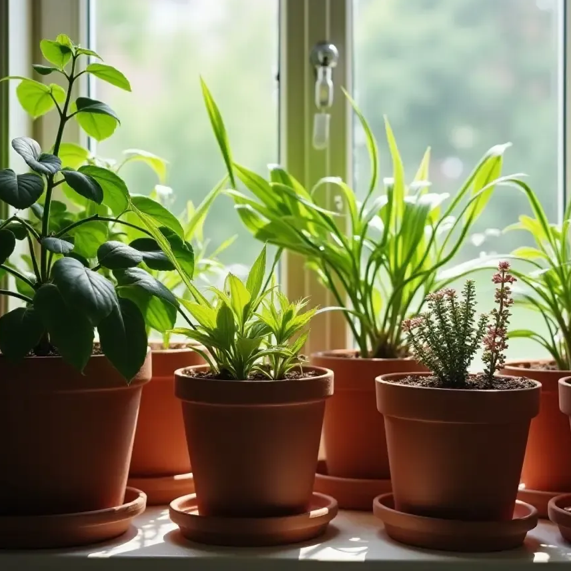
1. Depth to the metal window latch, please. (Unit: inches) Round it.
51
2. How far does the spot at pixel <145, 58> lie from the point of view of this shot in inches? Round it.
53
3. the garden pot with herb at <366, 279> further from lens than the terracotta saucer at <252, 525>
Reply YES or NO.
YES.
